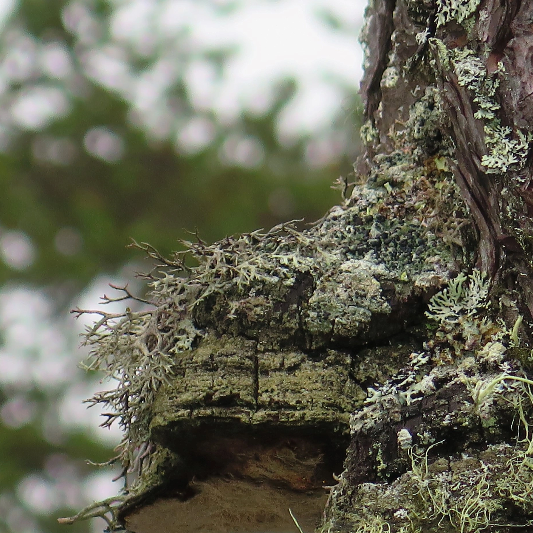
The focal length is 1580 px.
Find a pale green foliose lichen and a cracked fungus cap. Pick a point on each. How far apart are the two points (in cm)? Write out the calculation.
Pale green foliose lichen: pixel (487, 113), depth ≈ 42.8 cm
Cracked fungus cap: pixel (273, 357), depth ≈ 45.6 cm
Offset in the image plane ≈ 8.7 cm
Depth offset = 45.6 - 42.8 = 2.8 cm
Total distance = sqrt(offset in the image plane^2 + depth offset^2) = sqrt(8.7^2 + 2.8^2) = 9.1 cm
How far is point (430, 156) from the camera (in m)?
0.494
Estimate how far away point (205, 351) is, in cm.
46.3
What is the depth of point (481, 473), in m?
0.408
